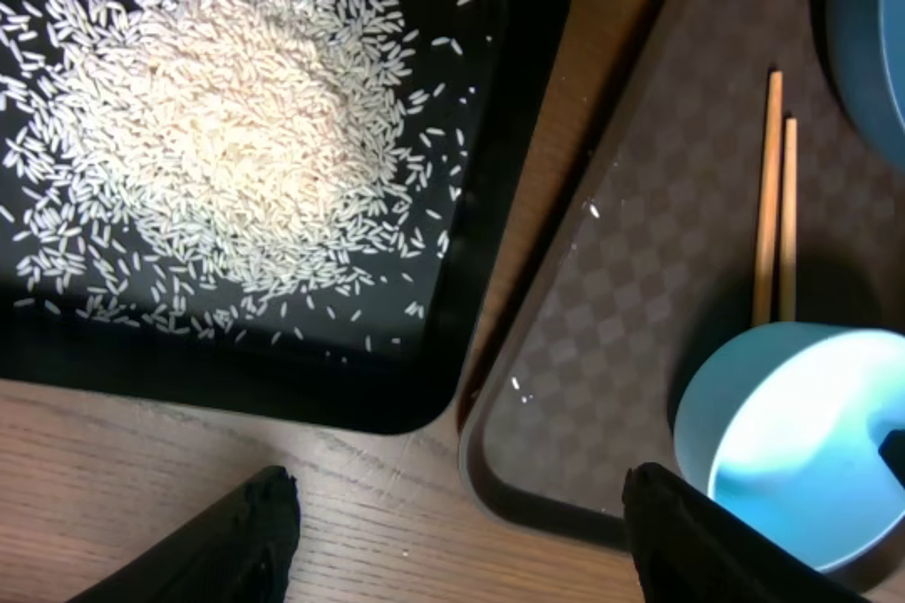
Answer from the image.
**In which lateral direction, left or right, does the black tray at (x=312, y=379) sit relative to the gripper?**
left

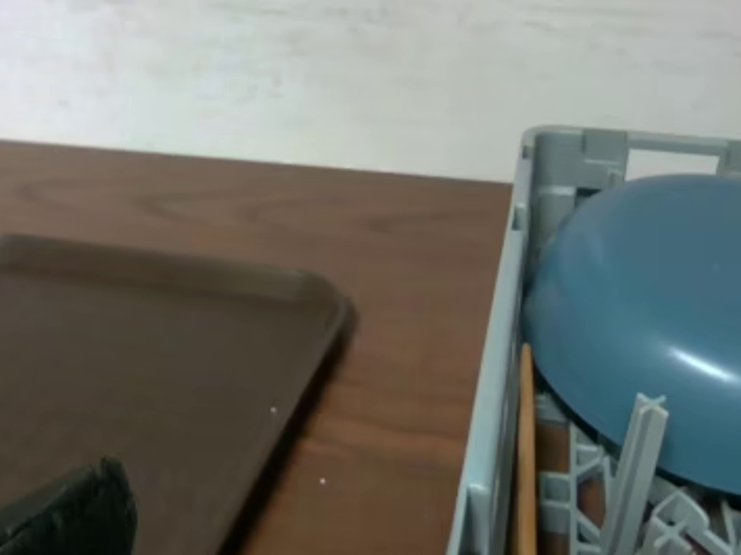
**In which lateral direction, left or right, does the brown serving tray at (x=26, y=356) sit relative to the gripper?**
left

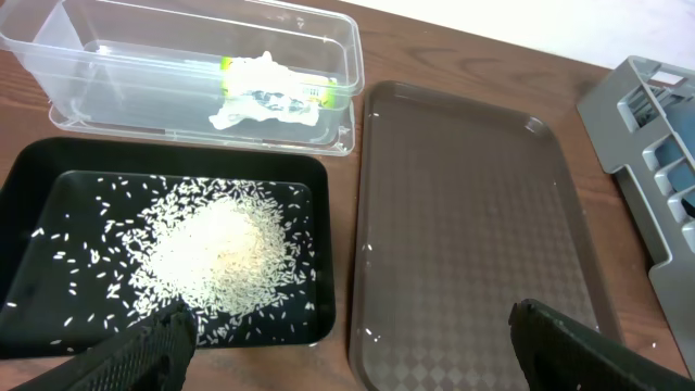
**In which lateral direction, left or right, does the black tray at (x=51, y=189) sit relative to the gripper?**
left

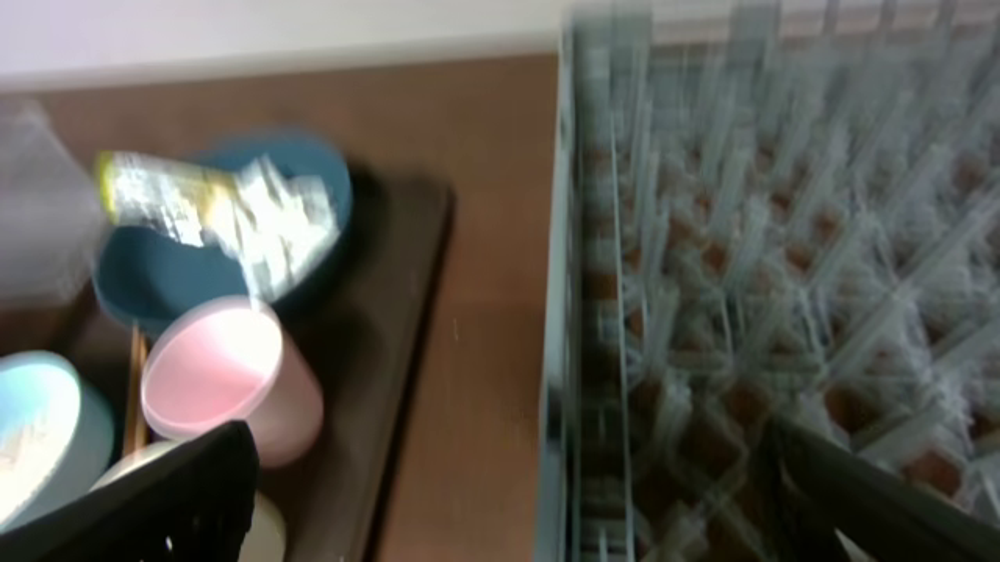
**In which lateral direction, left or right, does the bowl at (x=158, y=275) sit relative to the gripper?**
left

